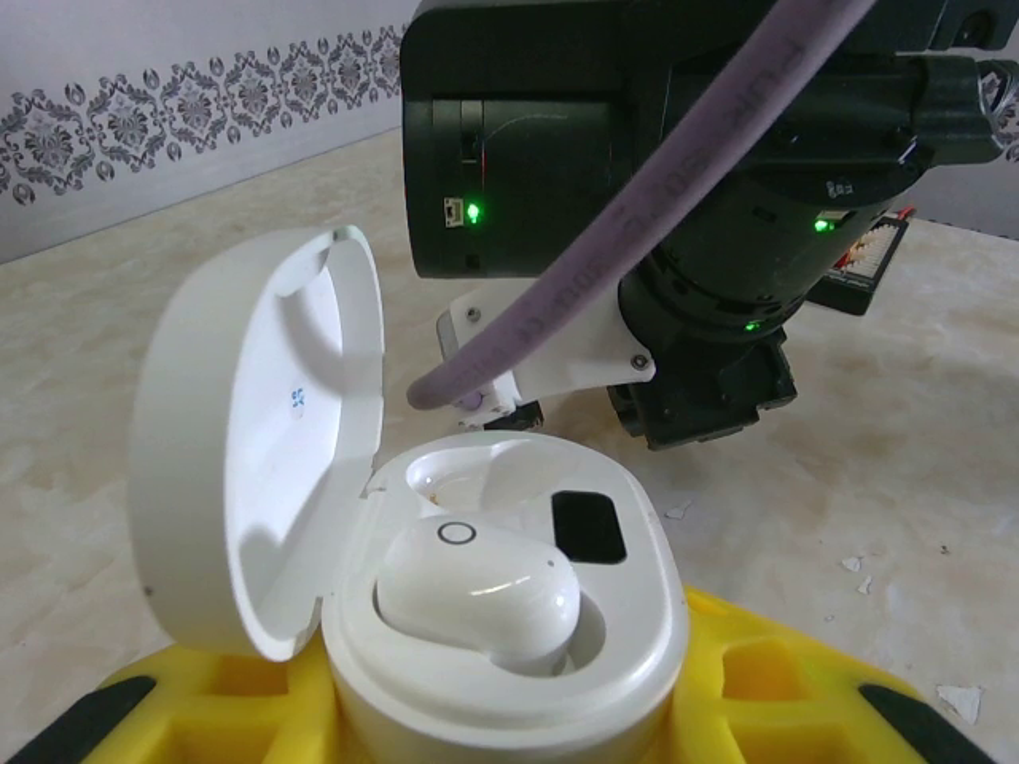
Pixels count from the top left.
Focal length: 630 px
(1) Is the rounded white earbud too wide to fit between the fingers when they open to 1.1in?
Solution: Nope
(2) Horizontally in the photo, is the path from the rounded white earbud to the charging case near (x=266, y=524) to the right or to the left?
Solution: Left
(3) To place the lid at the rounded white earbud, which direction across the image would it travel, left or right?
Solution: Right
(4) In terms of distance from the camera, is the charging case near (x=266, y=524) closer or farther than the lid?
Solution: Farther
